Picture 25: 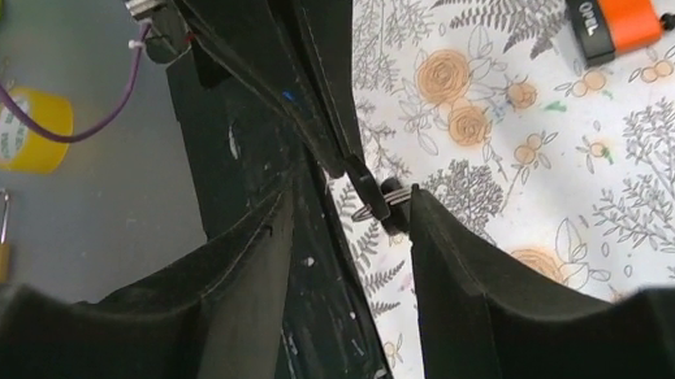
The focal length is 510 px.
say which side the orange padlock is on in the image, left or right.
Right
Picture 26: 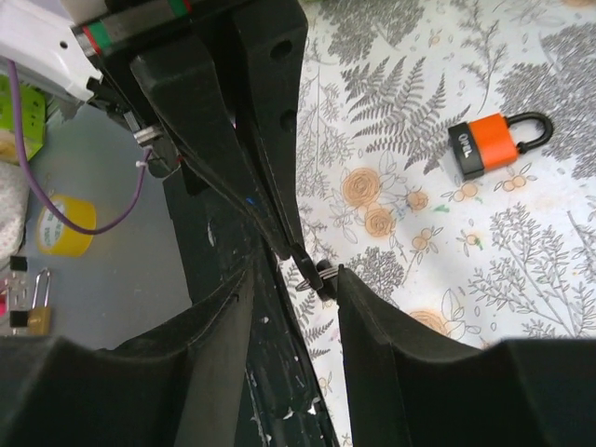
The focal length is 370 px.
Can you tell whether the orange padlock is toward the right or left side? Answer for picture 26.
Right
